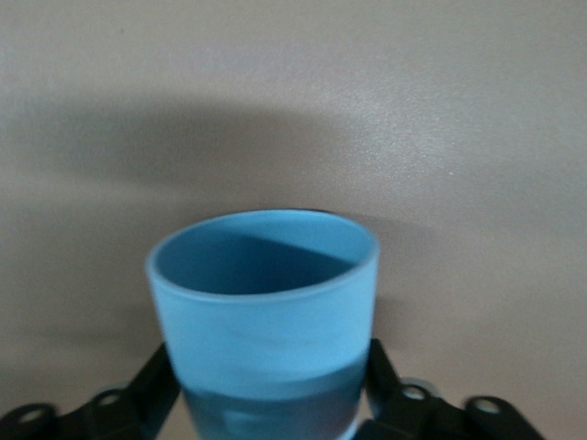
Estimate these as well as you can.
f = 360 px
The actual distance between pixel column 340, row 203 and the small light-blue cup at column 266, row 316 is close to 2.8 inches.
Between the small light-blue cup at column 266, row 316 and pixel column 241, row 99, the nearer to the camera turns out to be the small light-blue cup at column 266, row 316.
From the lens, pixel column 456, row 398 is about 7.1 inches away.
Relative to the camera, pixel column 325, row 419 sits at a depth of 4.7 inches.
The z-distance from the camera to pixel column 178, row 104 is 5.7 inches.
The distance from the camera to pixel column 340, row 203 is 6.1 inches.
Straight-line distance, pixel column 456, row 398 to pixel column 325, row 419: 3.8 inches.
The photo places pixel column 410, row 366 at a depth of 6.9 inches.
